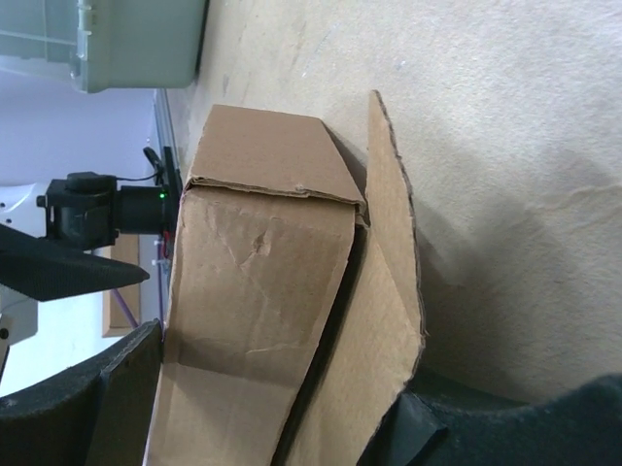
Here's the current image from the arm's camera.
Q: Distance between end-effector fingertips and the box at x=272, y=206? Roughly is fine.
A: 5 cm.
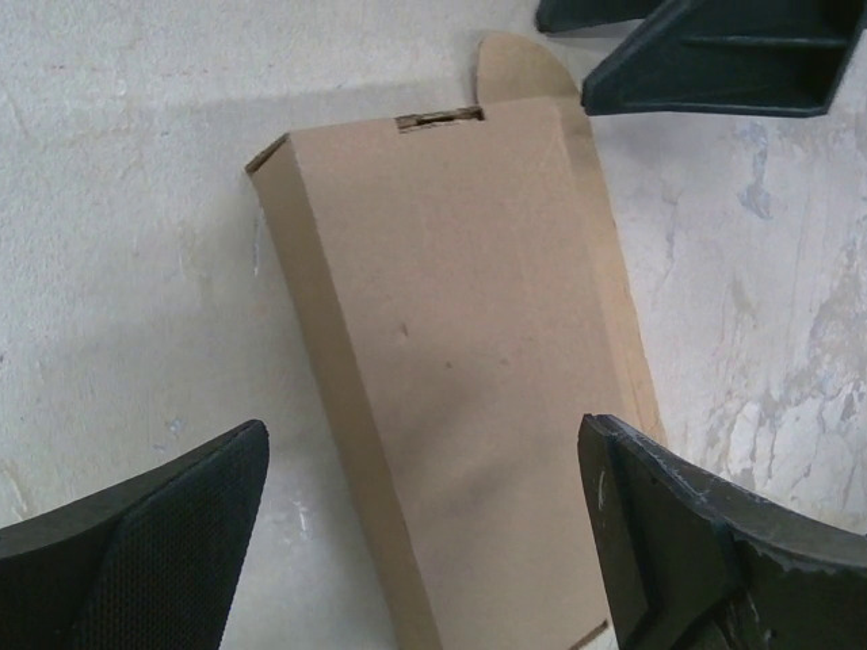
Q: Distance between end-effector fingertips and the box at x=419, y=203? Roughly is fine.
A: 6 cm.
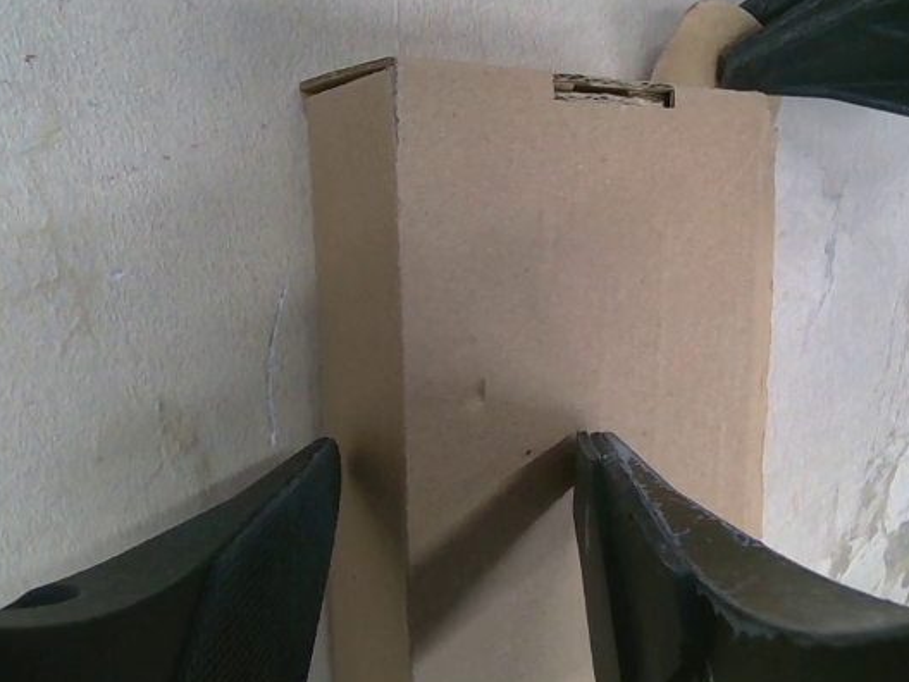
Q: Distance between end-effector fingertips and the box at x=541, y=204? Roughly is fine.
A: 5 cm.
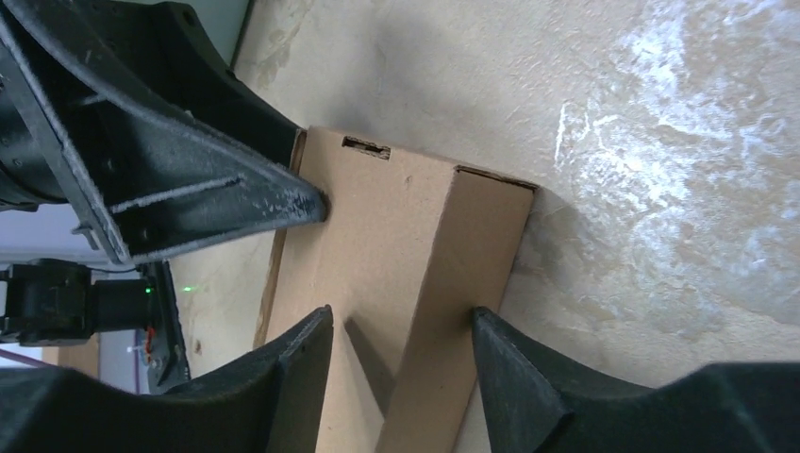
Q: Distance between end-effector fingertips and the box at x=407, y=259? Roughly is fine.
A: 2 cm.
